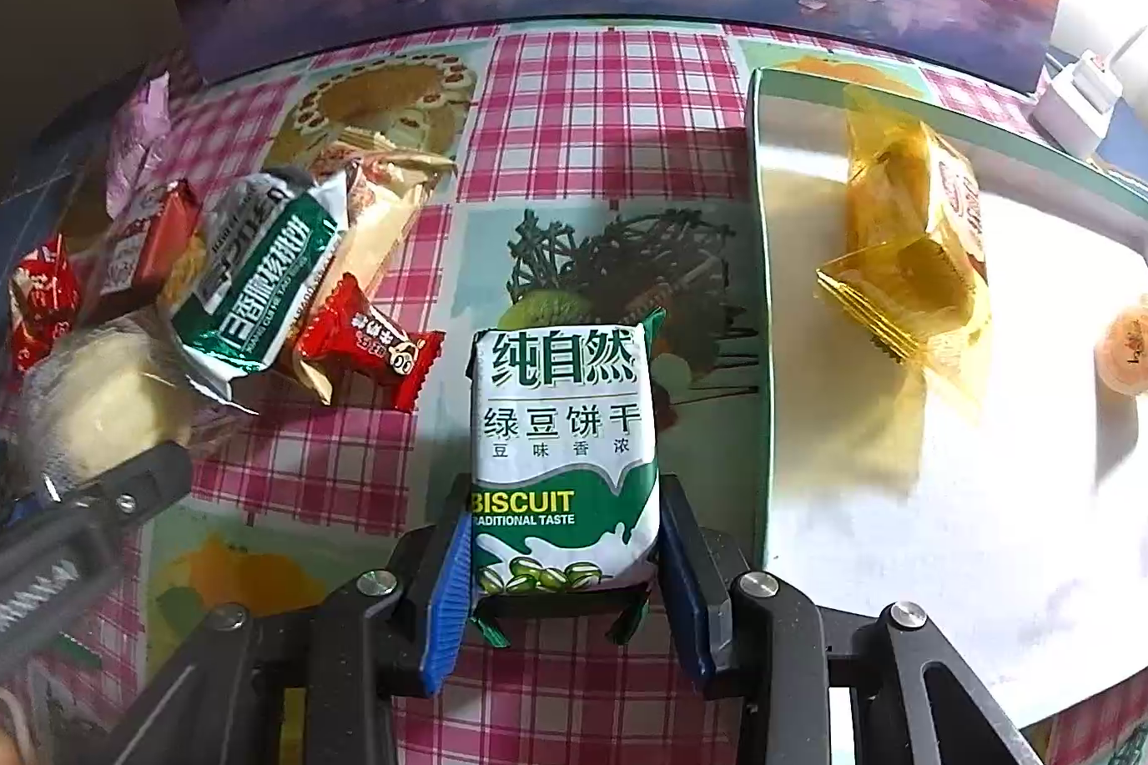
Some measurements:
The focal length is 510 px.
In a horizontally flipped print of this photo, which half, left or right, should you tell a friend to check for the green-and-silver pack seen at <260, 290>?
right
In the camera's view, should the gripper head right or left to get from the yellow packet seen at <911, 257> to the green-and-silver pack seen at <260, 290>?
left
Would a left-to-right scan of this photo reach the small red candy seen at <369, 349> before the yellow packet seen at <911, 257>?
yes
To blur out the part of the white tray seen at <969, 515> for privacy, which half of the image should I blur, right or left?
right
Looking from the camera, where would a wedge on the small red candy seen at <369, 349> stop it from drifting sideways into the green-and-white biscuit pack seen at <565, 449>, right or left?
right
